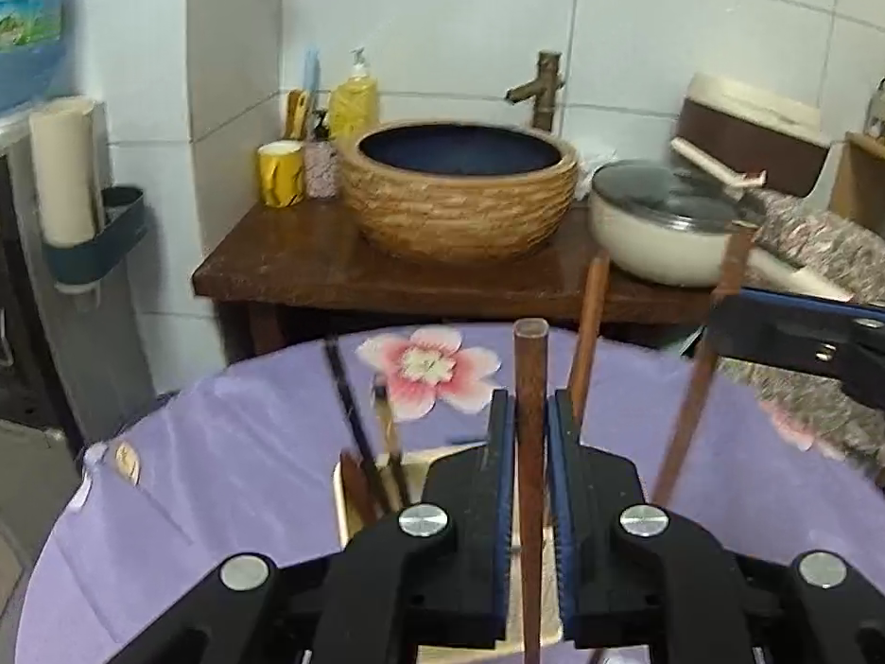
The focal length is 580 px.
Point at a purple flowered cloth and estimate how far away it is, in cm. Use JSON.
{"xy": [231, 470], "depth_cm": 44.1}
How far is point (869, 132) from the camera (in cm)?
118.6
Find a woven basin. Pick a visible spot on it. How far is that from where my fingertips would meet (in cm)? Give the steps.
Where the fingertips would meet: at (526, 409), depth ≈ 13.1 cm
Woven basin: at (445, 193), depth ≈ 76.3 cm
Forward = object depth - fingertip depth = 76.3 - 13.1 = 63.2 cm
Right of the fingertips ≈ -10.8 cm
Down from the fingertips ≈ -12.0 cm
Total distance = √(forward² + right² + down²) = √(63.2² + (-10.8)² + (-12.0)²) = 65.2 cm
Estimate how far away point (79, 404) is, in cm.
65.6
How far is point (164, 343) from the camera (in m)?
0.872
